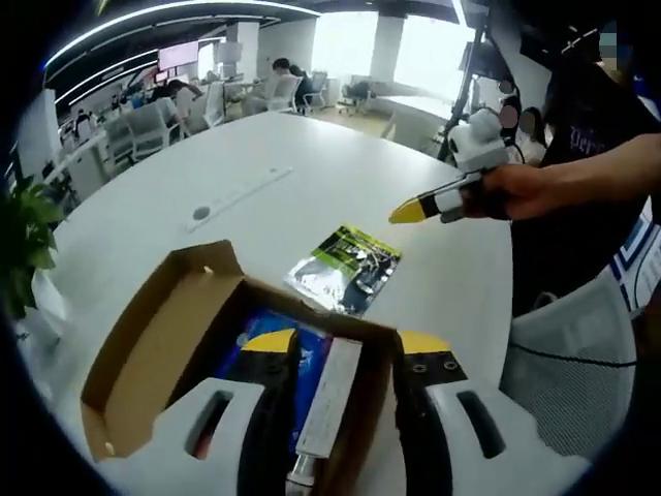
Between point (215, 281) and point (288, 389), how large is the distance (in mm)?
182

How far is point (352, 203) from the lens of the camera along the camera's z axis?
1.465 ft

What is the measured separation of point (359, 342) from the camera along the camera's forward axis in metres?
0.187

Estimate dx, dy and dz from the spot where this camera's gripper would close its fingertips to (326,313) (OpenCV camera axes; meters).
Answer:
(-0.009, 0.014, 0.061)

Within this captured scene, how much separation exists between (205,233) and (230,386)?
35.8cm

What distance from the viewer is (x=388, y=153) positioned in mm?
672

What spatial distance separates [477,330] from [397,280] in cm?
15.4

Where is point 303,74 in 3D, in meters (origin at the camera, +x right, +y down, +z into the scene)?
(-0.498, -2.221, 2.310)

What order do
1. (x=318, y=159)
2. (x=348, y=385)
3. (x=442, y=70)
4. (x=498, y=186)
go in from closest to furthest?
(x=348, y=385) → (x=498, y=186) → (x=318, y=159) → (x=442, y=70)

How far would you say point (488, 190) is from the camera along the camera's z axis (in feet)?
0.699

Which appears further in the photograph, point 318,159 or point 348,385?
point 318,159

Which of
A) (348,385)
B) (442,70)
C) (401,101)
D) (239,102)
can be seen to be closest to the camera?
(348,385)

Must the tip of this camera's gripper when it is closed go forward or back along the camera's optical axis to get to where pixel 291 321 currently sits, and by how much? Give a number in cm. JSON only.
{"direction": "forward", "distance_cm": 7.6}

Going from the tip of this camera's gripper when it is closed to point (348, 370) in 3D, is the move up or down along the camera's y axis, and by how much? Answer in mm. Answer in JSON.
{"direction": "down", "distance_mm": 62}

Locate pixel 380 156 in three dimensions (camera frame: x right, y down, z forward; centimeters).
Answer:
(12.7, -26.1, 64.5)

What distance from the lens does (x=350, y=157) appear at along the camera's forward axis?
60.7 centimetres

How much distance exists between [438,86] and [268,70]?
13.339ft

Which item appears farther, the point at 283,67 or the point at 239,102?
the point at 239,102

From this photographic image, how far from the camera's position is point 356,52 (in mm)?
3548

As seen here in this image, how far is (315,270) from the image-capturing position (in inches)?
12.49

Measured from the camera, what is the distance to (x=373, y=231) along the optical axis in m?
0.390

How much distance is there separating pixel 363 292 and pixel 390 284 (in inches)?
1.81

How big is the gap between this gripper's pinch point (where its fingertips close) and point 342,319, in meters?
0.062

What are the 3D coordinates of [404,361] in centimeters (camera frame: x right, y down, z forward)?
(2.7, 5.1, 7.9)

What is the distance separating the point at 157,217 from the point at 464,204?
56.2 centimetres

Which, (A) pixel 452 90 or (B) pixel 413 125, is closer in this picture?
(B) pixel 413 125

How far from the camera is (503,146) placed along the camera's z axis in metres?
0.191
